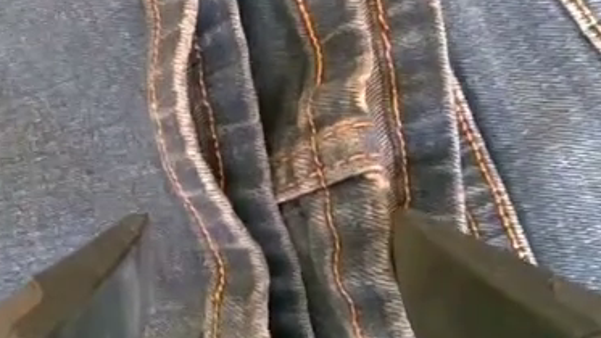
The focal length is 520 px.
Operator: Let me check the distance from the point at (55,81) to the point at (282,301). Give it in cm. Reply in plain English.
Robot: Going straight from the point at (55,81) to the point at (282,301) covers 9.2 centimeters.
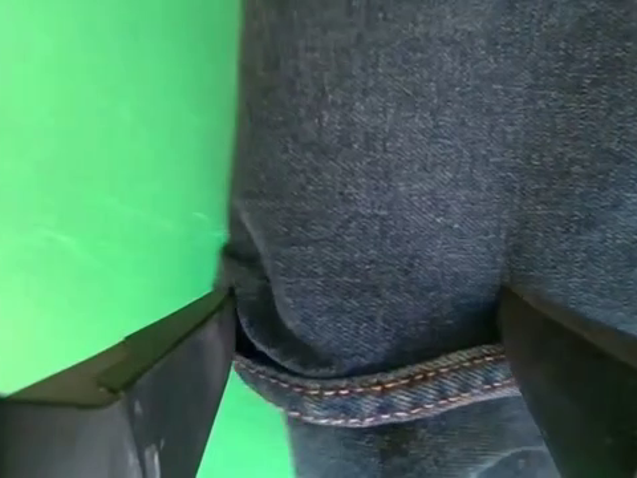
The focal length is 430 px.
Operator: Let me check the distance from the point at (504,384) to the point at (380,59). Give it in cm. Reply in plain English.
Robot: Going straight from the point at (504,384) to the point at (380,59) covers 8.2 centimeters.
